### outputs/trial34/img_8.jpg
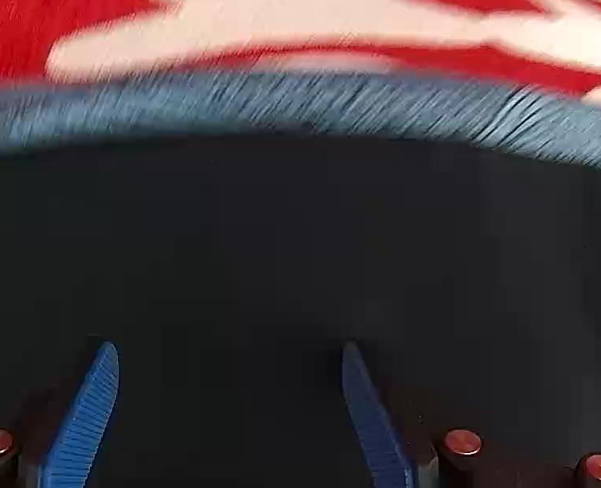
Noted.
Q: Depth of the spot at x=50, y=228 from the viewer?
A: 0.144 m
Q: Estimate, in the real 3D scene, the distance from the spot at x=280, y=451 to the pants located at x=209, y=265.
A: 0.064 m
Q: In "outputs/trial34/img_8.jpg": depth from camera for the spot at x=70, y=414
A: 0.082 m
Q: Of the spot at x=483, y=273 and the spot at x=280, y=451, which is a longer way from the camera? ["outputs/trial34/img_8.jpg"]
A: The spot at x=483, y=273
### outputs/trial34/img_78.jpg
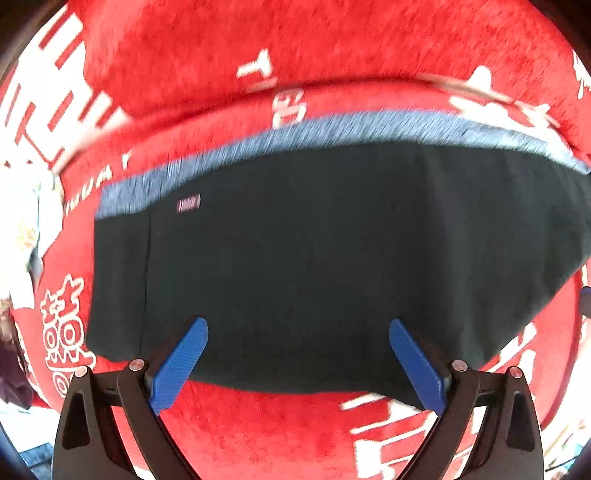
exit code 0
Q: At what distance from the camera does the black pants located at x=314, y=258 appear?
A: 0.150 m
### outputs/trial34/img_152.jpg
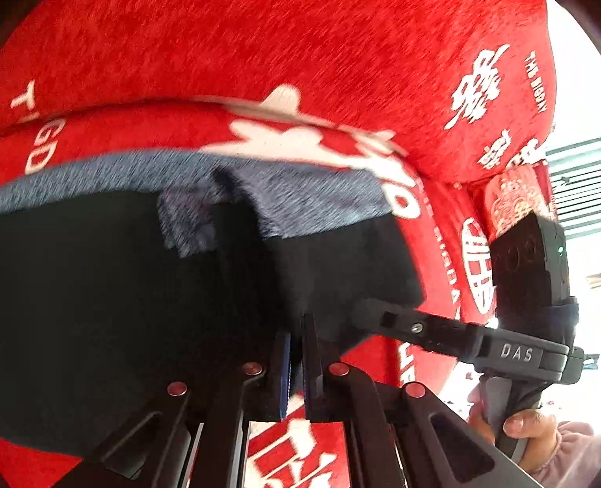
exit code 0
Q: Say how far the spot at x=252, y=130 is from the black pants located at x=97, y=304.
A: 0.218 m
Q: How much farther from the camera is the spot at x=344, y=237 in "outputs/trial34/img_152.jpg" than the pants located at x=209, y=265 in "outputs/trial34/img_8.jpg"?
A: 0.049 m
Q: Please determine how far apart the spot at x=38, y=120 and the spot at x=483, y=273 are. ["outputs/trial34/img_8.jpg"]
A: 0.168 m
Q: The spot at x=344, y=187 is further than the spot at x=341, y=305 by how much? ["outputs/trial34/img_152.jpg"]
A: 0.049 m
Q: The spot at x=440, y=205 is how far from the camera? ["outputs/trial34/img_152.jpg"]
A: 0.507 m
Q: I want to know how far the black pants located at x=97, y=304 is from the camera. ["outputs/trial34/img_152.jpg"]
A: 0.106 m
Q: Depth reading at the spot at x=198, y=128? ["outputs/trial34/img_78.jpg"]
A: 0.212 m
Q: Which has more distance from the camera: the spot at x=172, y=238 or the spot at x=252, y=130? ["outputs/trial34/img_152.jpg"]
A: The spot at x=252, y=130
